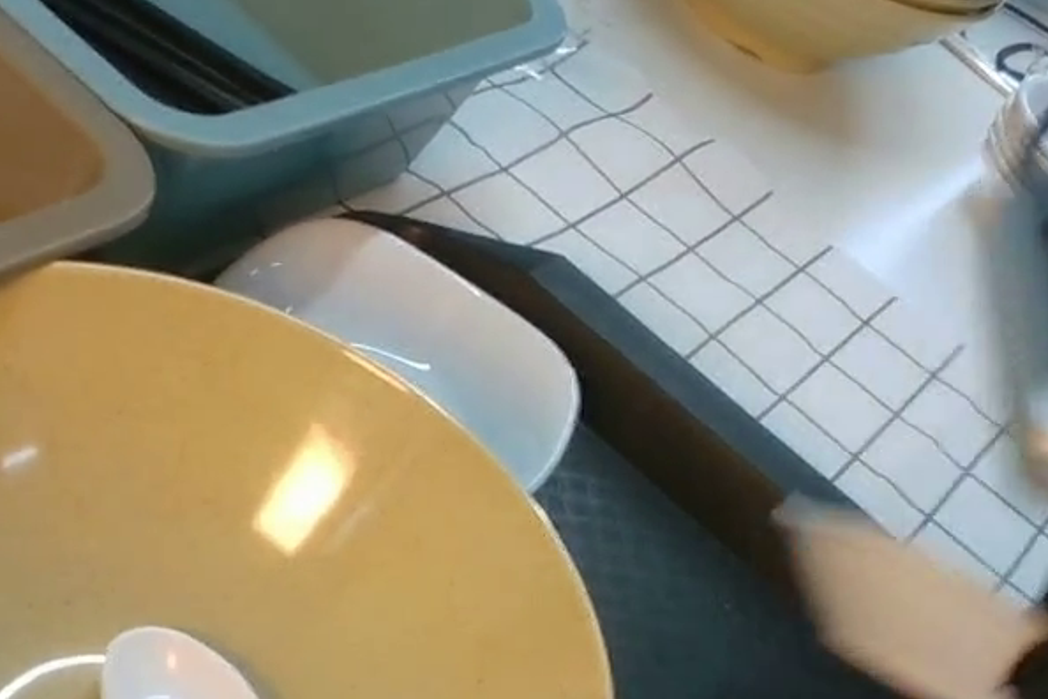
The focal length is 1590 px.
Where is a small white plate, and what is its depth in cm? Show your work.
Position in the image: (334, 272)
Endpoints: (272, 236), (570, 434)
Apparent span = sqrt((570 - 272)^2 + (434 - 236)^2) = 358 px
Actual span ≈ 12.5 cm
Distance from the camera = focal length * actual span / apparent span = 1590 * 12.5 / 358 = 55.5 cm
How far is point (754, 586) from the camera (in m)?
0.590
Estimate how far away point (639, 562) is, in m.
0.573
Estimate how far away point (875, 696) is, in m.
0.578
